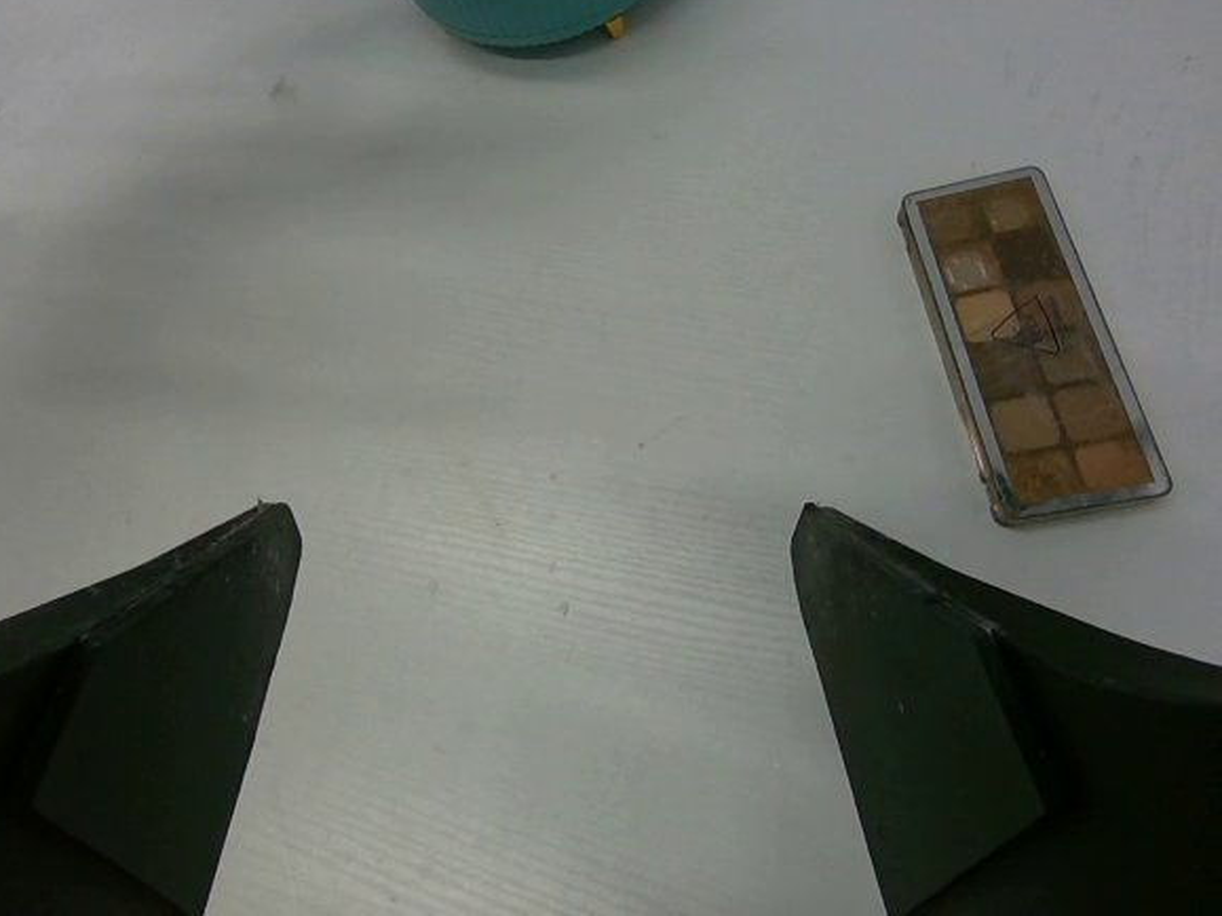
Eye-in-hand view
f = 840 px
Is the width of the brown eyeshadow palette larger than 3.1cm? Yep
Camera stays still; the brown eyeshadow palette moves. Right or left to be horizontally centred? left
